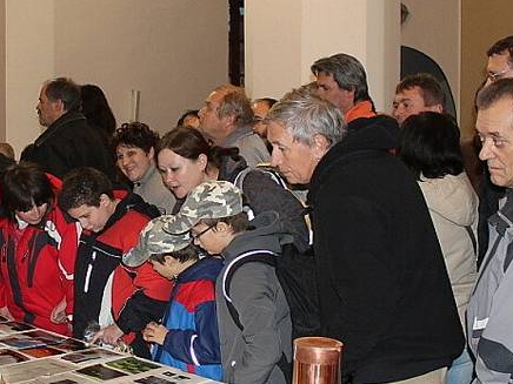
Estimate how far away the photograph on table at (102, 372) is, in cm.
322.9
